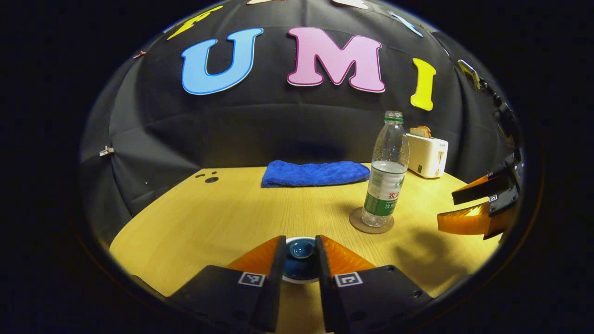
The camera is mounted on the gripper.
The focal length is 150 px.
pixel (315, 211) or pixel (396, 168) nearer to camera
pixel (396, 168)
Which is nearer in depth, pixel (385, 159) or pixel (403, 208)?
pixel (385, 159)
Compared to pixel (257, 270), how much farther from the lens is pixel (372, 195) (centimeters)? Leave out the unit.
13.5
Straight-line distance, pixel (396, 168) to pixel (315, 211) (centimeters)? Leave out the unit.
19.0
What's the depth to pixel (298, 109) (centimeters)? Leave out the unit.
44.1
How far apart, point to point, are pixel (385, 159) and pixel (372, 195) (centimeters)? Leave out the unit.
7.0
